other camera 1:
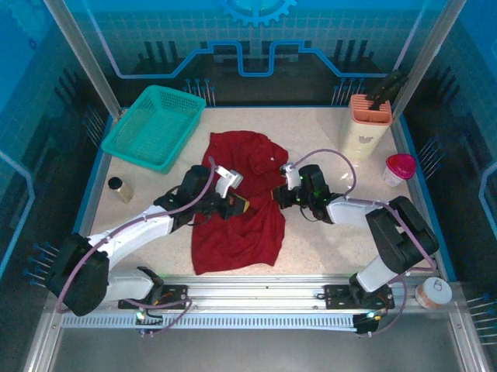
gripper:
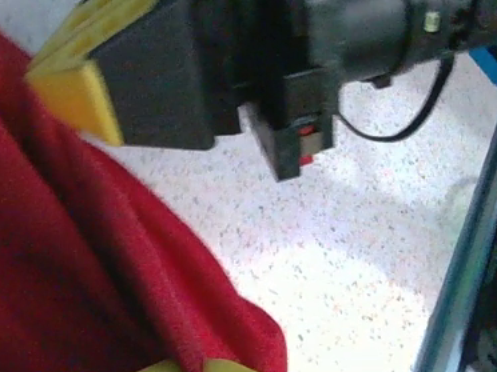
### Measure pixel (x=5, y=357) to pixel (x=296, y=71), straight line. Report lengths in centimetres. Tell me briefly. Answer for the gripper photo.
~13.5cm

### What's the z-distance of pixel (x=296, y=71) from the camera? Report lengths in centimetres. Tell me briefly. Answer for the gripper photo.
About 15.4cm.

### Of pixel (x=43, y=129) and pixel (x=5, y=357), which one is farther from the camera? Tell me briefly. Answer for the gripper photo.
The more distant is pixel (x=43, y=129).

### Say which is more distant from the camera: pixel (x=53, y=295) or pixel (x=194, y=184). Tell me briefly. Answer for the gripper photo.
Pixel (x=194, y=184), I'd say.

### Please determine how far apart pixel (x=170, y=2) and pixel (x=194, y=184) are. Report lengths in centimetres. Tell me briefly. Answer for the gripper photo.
It comes to 15.3cm.

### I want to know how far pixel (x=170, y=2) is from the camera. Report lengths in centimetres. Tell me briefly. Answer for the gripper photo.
About 15.6cm.

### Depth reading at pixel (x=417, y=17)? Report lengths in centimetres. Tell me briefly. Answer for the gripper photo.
Depth: 17.7cm.

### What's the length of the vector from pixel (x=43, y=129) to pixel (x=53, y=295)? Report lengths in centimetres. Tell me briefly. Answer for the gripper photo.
Around 7.2cm.

